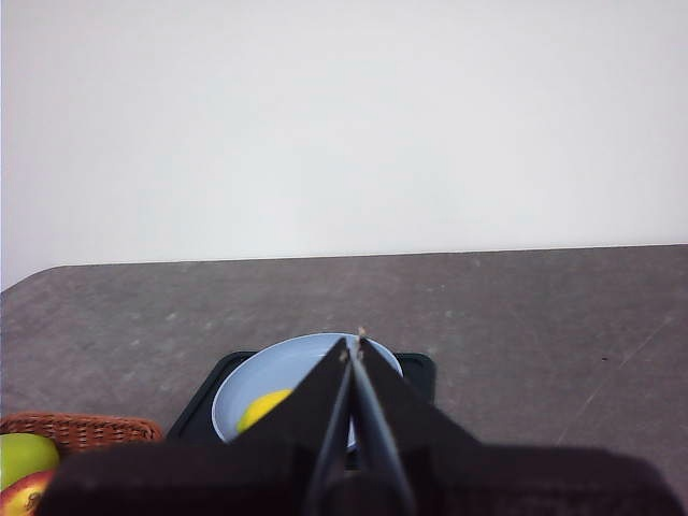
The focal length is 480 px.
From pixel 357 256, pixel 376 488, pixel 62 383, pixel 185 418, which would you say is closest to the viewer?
pixel 376 488

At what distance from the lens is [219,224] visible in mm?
883

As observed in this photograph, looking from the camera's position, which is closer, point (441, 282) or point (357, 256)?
point (441, 282)

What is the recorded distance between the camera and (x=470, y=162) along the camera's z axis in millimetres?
750

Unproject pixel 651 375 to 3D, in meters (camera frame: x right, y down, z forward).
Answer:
(0.303, 0.121, 0.493)

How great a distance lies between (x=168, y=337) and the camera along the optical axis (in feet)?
2.26

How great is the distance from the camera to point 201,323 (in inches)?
28.03

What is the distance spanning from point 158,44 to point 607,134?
27.25 inches

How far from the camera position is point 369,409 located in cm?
9.8

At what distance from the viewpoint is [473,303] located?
661mm

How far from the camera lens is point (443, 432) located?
8.2 centimetres

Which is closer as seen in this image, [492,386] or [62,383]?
[492,386]

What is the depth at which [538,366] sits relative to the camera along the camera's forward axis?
53.0 centimetres

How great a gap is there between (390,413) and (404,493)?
0.059 feet

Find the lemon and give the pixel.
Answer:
[260,411]

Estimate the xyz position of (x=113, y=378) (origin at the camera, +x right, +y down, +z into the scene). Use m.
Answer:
(-0.303, 0.155, 0.617)

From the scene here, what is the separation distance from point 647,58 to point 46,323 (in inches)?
38.11

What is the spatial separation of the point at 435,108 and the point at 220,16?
0.35m
